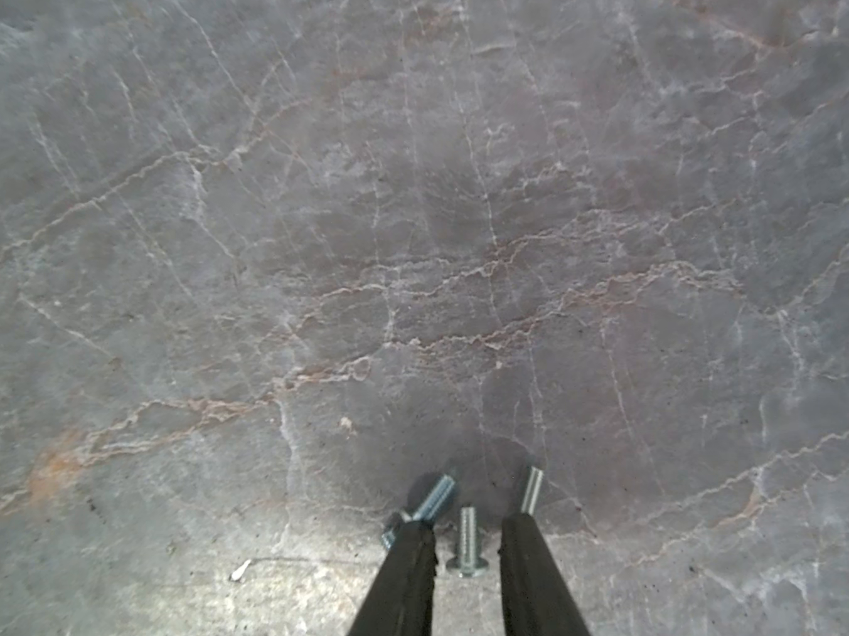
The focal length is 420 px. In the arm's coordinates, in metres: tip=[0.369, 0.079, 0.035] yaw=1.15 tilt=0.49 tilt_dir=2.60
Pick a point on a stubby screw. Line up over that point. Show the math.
Stubby screw: at (433, 505)
Where the gripper would land: (464, 505)
Offset right in the image ≈ -0.009 m
Offset up in the image ≈ -0.001 m
Image right, in the arm's axes = (cos(yaw), sin(yaw)) = (cos(1.15), sin(1.15)) = (0.408, 0.913)
Image up, in the arm's axes = (-sin(yaw), cos(yaw)) = (-0.913, 0.408)
Move = offset right × image right + offset up × image up = -0.009 × (0.408, 0.913) + (-0.001) × (-0.913, 0.408) = (-0.003, -0.009) m
Target = tip + move = (0.369, 0.079) + (-0.003, -0.009) = (0.366, 0.070) m
Length of the move = √((-0.003)² + (-0.009)²) = 0.009 m
Already lined up (within 0.02 m)? 0.009 < 0.02, so yes
